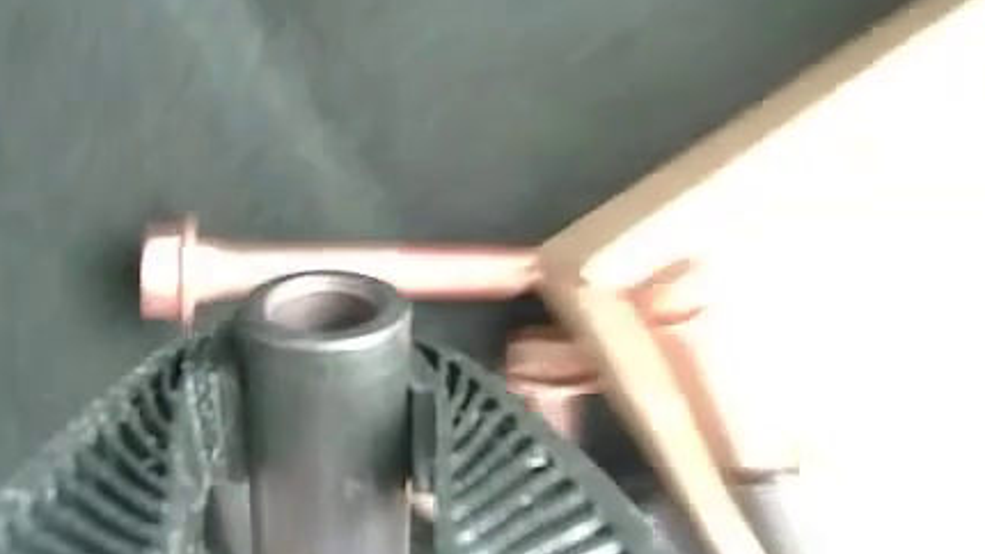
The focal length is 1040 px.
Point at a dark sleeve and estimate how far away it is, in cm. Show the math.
Pixel: (314, 465)
Endpoints: (248, 445), (408, 445)
Span in the image = 408 - 248 = 160 px
Actual span ~ 1.9 cm
Distance = focal length * actual span / span in the image = 1040 * 1.9 / 160 = 12.3 cm
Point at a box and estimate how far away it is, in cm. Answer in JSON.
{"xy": [867, 257], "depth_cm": 23.1}
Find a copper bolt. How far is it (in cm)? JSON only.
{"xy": [459, 271], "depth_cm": 21.5}
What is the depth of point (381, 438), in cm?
12.3
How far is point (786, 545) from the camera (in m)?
0.21
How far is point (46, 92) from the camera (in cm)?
22.2
